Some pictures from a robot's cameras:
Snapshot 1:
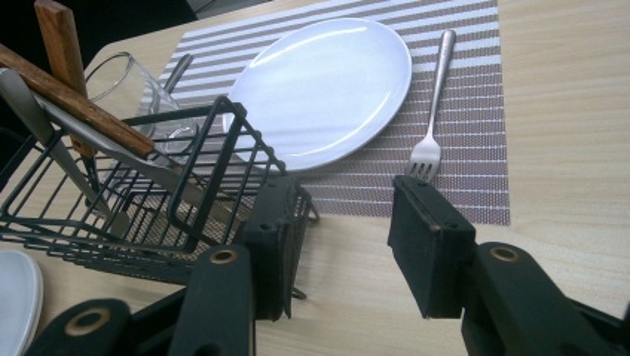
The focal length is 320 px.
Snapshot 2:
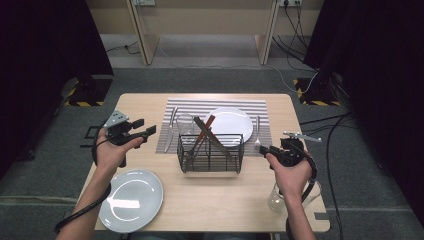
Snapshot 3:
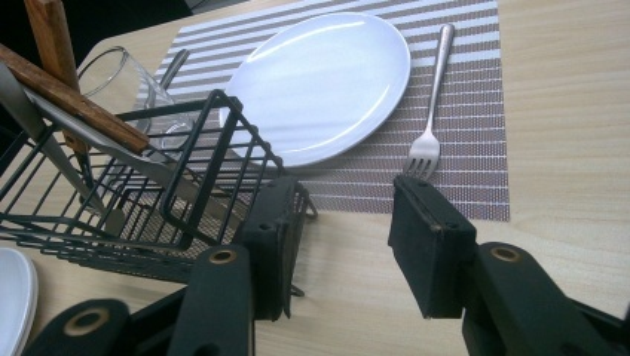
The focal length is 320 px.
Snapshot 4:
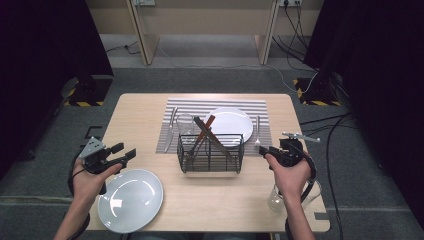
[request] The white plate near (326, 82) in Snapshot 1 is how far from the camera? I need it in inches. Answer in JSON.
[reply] {"result_in": 13.3}
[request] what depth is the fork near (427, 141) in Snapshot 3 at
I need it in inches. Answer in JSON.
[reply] {"result_in": 10.2}
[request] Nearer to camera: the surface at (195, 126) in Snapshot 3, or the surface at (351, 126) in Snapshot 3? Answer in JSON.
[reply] {"result": "surface at (195, 126) in Snapshot 3"}
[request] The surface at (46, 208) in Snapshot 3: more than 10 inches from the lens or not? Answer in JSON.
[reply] {"result": true}
